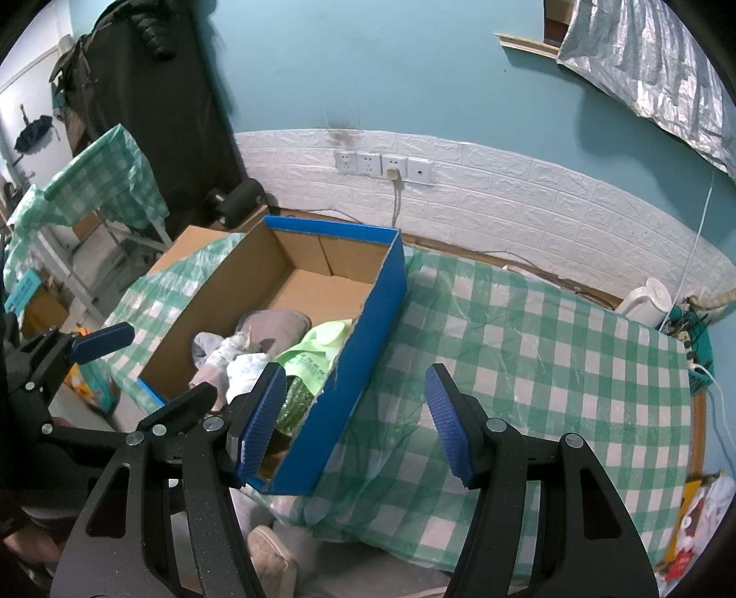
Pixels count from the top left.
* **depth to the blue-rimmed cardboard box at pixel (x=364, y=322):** 268 mm
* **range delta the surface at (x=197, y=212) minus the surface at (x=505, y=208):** 263 mm
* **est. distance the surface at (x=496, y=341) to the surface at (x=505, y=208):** 555 mm
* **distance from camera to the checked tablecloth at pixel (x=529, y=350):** 340 mm
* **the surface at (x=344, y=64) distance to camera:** 595 mm
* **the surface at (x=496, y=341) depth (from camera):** 355 mm
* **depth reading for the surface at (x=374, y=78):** 602 mm
